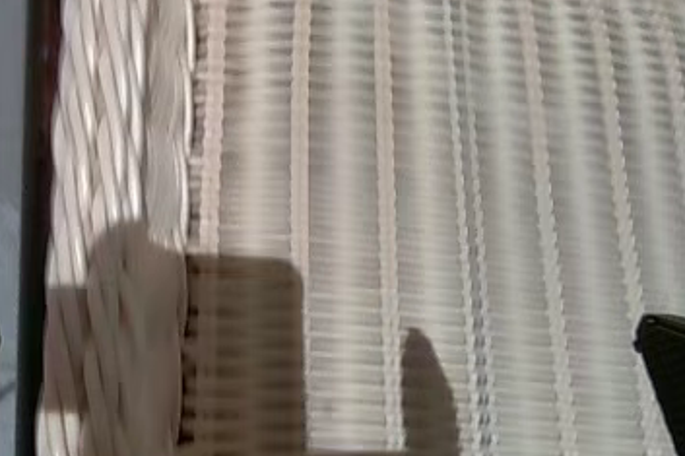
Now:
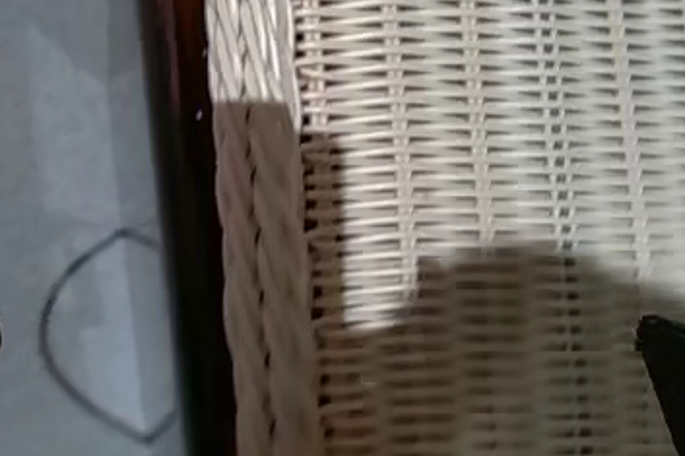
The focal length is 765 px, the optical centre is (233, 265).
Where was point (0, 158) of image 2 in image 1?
out of view
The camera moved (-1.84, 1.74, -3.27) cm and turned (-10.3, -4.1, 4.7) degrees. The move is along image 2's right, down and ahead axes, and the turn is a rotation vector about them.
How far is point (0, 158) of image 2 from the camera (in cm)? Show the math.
In image 1: out of view, so can't triangulate
Depth ~ 59.8 cm
